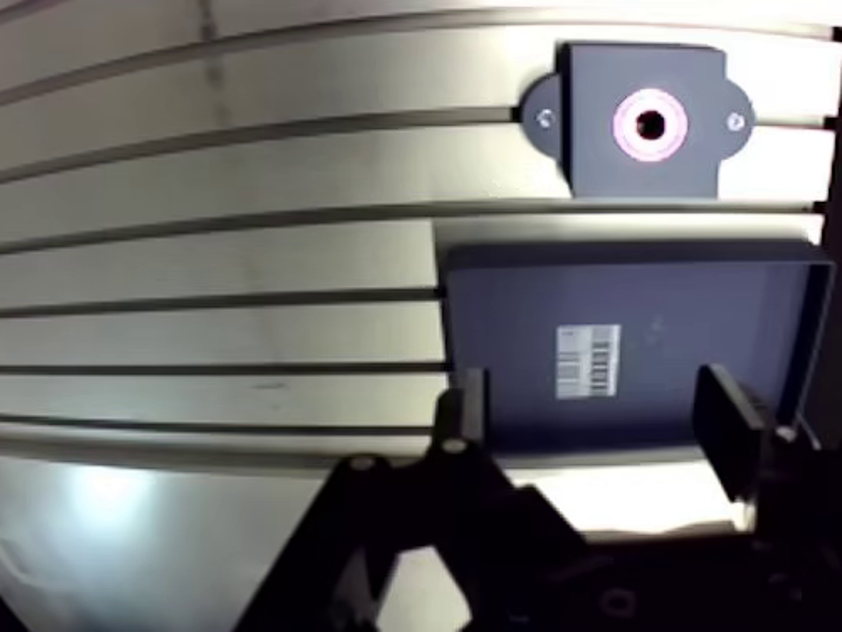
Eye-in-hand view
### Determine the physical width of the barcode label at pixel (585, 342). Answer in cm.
3.6 centimetres

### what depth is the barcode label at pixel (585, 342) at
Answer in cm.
36.8 centimetres

